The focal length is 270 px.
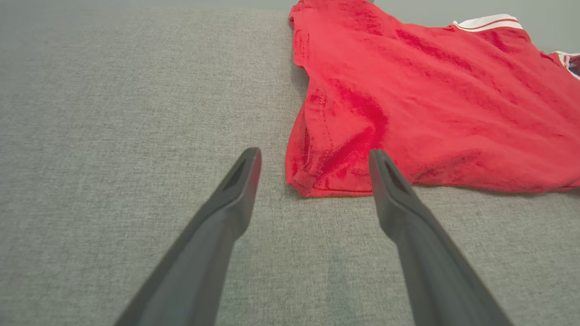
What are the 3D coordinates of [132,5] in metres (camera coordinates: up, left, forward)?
(0.189, 0.190, 0.313)

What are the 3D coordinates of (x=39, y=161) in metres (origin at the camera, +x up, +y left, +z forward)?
(0.001, 0.145, 0.157)

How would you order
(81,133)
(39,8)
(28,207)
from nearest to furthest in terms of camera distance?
(28,207)
(81,133)
(39,8)

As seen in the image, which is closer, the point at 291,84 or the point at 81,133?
the point at 81,133

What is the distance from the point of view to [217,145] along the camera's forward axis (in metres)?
0.177

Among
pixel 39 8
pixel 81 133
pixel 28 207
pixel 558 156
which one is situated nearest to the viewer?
pixel 28 207

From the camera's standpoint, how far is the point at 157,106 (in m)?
0.193

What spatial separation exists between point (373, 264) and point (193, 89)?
176mm

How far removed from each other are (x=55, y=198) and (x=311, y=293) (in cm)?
14.2

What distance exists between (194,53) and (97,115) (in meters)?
0.101

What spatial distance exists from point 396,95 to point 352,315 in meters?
0.163

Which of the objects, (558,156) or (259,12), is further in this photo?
(259,12)

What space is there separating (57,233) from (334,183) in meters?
0.145

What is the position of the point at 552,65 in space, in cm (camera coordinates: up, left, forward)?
(13.2, -35.6, 32.1)

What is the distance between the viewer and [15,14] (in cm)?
27.8

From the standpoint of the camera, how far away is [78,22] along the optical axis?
0.885ft

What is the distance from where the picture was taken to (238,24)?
0.300m

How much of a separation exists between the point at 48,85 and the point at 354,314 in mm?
257

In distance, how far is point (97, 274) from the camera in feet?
0.419

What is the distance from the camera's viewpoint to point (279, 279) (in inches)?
5.31

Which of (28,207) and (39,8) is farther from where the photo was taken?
(39,8)

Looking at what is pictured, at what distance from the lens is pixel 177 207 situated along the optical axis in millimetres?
149

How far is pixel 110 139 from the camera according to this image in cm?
17.1
